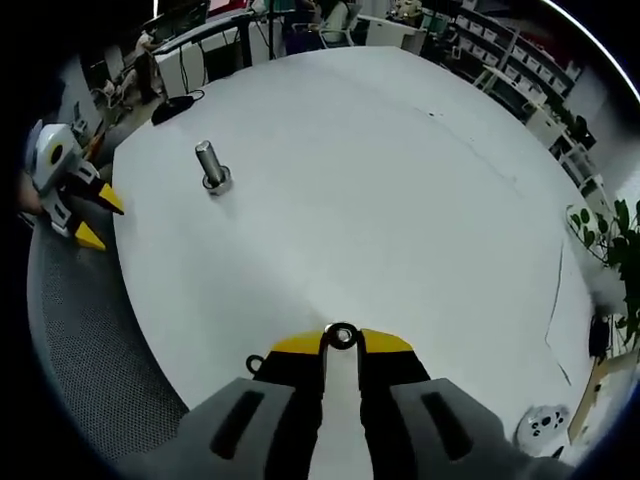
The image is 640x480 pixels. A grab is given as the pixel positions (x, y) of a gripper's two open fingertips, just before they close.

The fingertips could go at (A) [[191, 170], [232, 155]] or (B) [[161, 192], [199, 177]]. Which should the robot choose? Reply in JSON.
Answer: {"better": "A", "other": "finger_hits_object"}

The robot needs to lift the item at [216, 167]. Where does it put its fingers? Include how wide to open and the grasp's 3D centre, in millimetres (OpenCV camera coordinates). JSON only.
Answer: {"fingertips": [[187, 178], [237, 159]], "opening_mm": 62, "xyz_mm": [-131, -77, 194]}

